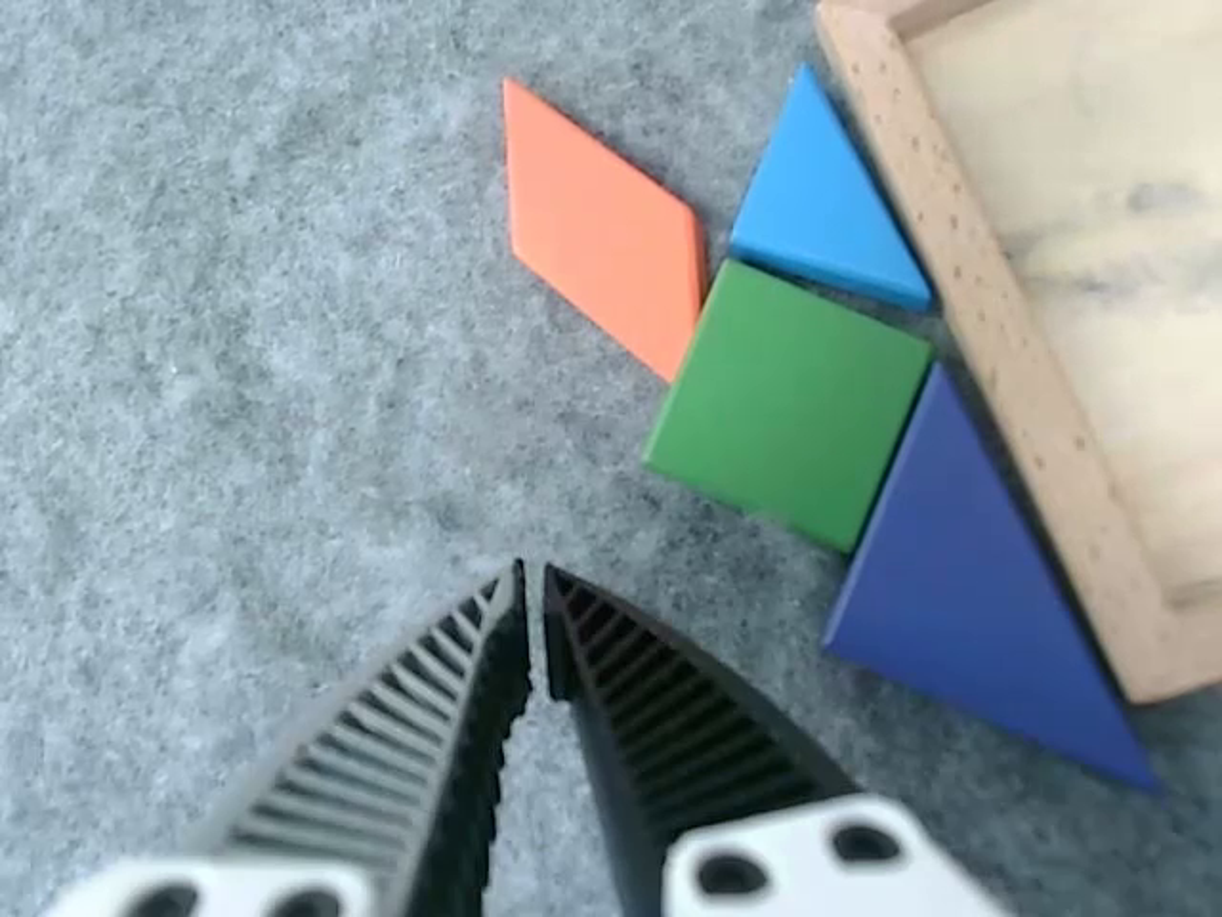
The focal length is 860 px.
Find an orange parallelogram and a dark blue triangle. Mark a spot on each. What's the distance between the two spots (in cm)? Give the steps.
Orange parallelogram: pixel (602, 228), depth ≈ 13.0 cm
Dark blue triangle: pixel (974, 575), depth ≈ 11.5 cm
Offset across the image ≈ 7.0 cm
Depth offset = 13.0 - 11.5 = 1.5 cm
Distance = sqrt(offset across the image^2 + depth offset^2) = sqrt(7.0^2 + 1.5^2) = 7.2 cm
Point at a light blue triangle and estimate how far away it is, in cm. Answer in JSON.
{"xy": [825, 201], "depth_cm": 12.5}
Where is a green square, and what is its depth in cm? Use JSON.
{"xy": [797, 402], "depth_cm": 12.1}
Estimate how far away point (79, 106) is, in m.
0.162
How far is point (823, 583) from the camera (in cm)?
12.8
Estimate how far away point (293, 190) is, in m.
0.152
